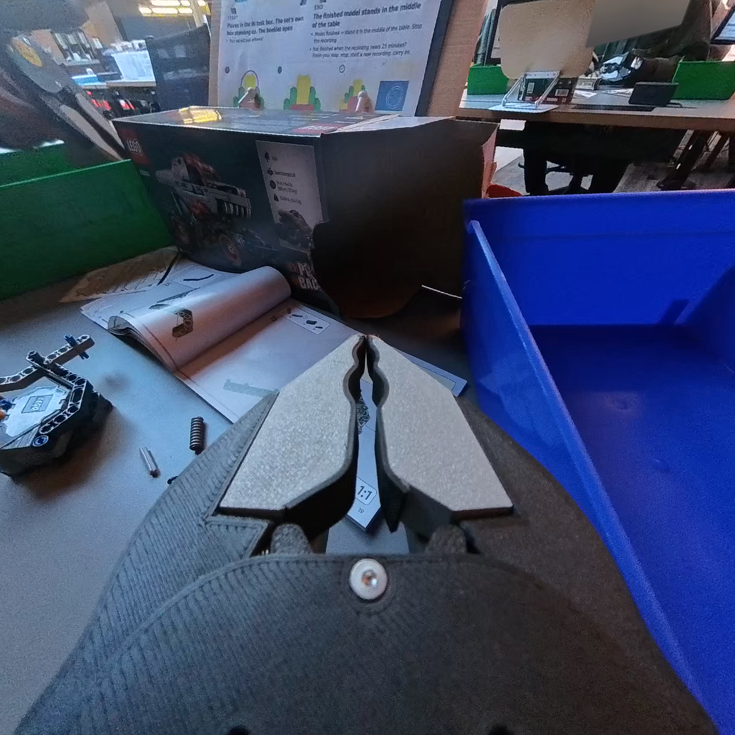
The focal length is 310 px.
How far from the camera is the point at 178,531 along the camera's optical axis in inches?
2.37

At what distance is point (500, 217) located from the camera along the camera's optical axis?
21.4 cm

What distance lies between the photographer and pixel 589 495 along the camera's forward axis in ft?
0.248

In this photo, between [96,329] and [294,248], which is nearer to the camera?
[294,248]

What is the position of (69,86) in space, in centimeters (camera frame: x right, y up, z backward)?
(-37.1, 35.0, -38.4)

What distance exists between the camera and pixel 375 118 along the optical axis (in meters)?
0.228

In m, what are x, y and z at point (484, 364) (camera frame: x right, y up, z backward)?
(0.072, 0.002, -0.189)

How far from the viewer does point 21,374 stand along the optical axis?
0.219 m

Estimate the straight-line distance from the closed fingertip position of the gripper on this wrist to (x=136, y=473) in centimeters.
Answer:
17.2

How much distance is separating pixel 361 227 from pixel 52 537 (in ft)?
0.902

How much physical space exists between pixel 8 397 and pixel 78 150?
1.145ft

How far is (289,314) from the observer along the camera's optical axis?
0.298m

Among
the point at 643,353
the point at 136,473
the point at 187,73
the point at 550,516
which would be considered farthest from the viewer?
the point at 187,73

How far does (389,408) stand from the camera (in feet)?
0.300

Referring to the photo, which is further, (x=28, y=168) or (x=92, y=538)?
(x=28, y=168)

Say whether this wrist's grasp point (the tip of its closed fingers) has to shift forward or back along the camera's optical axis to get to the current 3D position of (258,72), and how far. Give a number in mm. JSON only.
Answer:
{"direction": "forward", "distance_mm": 207}

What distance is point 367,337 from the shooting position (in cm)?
13.6

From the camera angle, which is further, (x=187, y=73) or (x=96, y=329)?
(x=187, y=73)

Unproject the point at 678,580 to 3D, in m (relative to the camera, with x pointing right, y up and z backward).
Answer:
(0.144, -0.099, -0.143)

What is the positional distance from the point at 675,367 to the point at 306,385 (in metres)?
0.281

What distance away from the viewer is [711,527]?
0.513ft

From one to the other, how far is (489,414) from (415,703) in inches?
6.63

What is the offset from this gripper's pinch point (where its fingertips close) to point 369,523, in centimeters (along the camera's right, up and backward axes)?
(0.2, -9.7, -1.1)

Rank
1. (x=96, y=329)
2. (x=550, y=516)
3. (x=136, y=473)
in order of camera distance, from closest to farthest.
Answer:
1. (x=550, y=516)
2. (x=136, y=473)
3. (x=96, y=329)

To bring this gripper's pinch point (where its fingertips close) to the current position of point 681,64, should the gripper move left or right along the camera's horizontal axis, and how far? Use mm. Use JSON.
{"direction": "right", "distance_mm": 1140}

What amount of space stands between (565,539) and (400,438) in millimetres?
39

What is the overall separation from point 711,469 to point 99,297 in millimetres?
540
